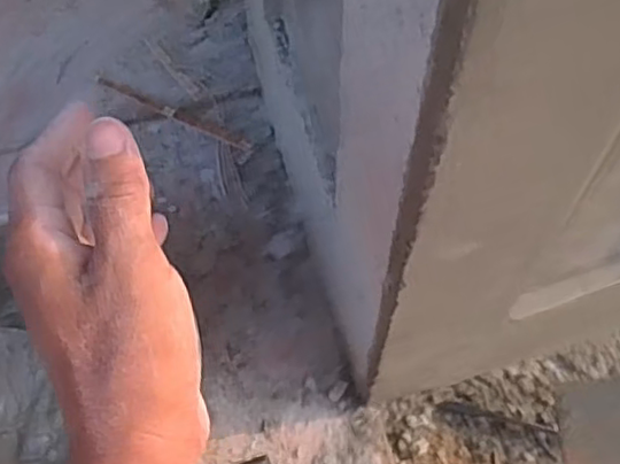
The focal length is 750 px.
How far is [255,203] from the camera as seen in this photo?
0.715 meters

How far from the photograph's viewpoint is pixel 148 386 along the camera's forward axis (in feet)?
0.760

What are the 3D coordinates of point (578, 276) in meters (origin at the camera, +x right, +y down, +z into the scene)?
(0.188, 0.032, 0.555)

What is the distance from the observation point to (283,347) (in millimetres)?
665

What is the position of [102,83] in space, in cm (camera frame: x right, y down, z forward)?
(-21.6, -15.5, 76.9)

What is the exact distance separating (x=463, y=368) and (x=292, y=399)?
14.4cm

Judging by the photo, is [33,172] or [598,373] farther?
[598,373]

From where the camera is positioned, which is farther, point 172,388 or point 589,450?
point 589,450

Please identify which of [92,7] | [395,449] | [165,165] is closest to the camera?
[395,449]

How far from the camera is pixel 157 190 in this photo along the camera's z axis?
729 millimetres

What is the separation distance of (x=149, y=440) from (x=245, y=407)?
412mm

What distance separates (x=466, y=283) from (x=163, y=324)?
250 millimetres

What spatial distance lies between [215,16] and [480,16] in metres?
0.613

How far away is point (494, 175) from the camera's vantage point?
32.7cm

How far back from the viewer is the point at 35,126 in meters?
0.751

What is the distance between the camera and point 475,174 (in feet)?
1.052

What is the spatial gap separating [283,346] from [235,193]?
15.4cm

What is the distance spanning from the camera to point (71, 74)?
780 mm

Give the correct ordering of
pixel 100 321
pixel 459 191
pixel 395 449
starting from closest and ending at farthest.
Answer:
pixel 100 321 → pixel 459 191 → pixel 395 449

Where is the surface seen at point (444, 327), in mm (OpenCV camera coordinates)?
(89, 64, 514)

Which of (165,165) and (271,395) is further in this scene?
(165,165)

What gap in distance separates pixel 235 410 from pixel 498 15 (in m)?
0.471

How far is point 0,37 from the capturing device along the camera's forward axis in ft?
2.630
